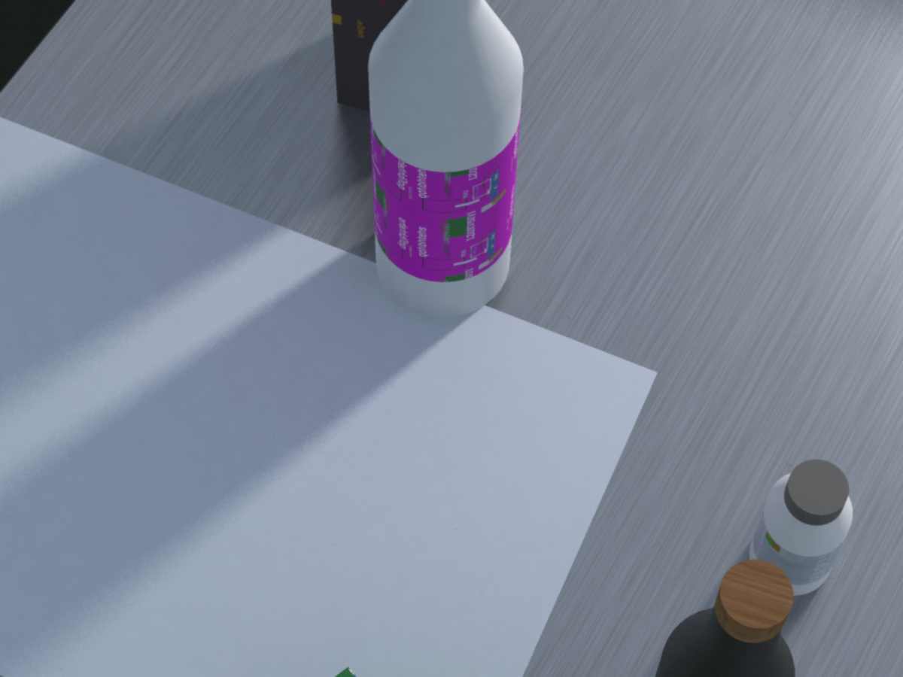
How far back from the lens is the spot at pixel 92,91? Measure in centimeters.
The range from the camera to the spot at pixel 92,91 is 125.3 centimetres.

Range to the spot at pixel 831,532? Measure in centimeters.
Along the camera's viewing axis, the spot at pixel 831,532 is 104.9 centimetres out.

Taking depth into account, what's the distance between the spot at pixel 494,610 and the bottle near 804,523? Measure in centimeters.
The Euclidean distance from the spot at pixel 494,610 to the bottle near 804,523 measures 17.0 centimetres.

What is the depth value of the spot at pixel 587,225? Measure in centimeters.
The spot at pixel 587,225 has a depth from the camera of 121.4 centimetres.

How far does the spot at pixel 831,532 sit from the spot at pixel 360,23? Measure in centimeters.
distance from the spot at pixel 360,23 to the spot at pixel 831,532 is roughly 38.2 centimetres

I want to know how far the spot at pixel 317,547 is from the camera. Measure in centimeters.
From the look of it, the spot at pixel 317,547 is 111.6 centimetres from the camera.

